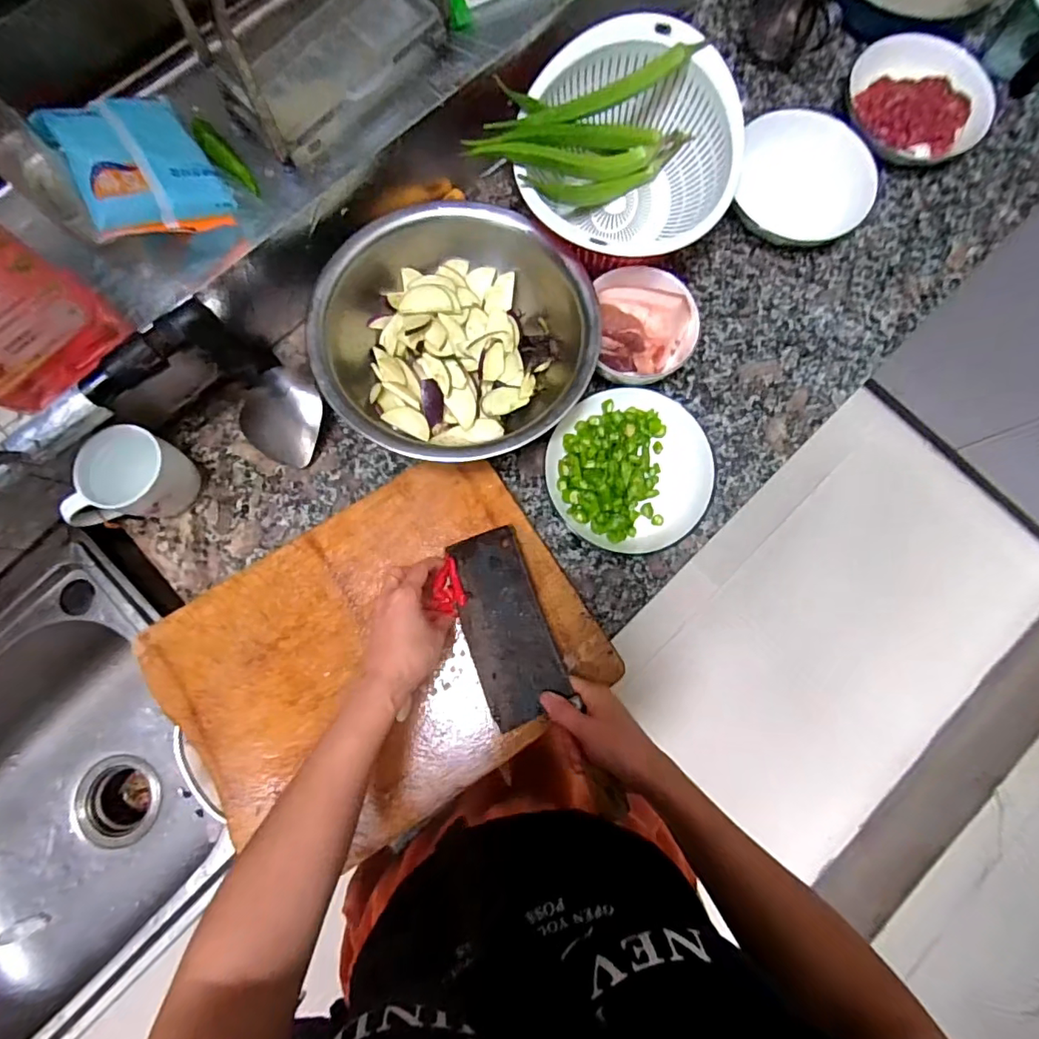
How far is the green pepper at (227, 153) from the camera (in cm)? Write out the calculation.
Edge pixels: (191, 119), (259, 196)
True span ≈ 9.5 cm
Apparent span = √((259 − 191)² + (196 − 119)²) = 103 px
Focal length ≈ 530 px
Depth = focal length × true span / apparent span = 530 × 9.5 / 103 = 48.9 cm
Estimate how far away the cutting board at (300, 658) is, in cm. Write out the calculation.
Edge pixels: (210, 778), (555, 559)
True span ≈ 40.0 cm
Apparent span = √((555 − 210)² + (778 − 559)²) = 409 px
Depth = focal length × true span / apparent span = 530 × 40.0 / 409 = 51.8 cm
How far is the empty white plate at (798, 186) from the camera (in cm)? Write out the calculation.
Edge pixels: (737, 181), (878, 181)
True span ≈ 16.6 cm
Apparent span = 878 − 737 = 141 px
Depth = focal length × true span / apparent span = 530 × 16.6 / 141 = 62.4 cm
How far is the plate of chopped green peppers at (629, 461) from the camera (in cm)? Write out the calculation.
Edge pixels: (543, 469), (715, 469)
True span ≈ 18.1 cm
Apparent span = 715 − 543 = 172 px
Depth = focal length × true span / apparent span = 530 × 18.1 / 172 = 55.8 cm
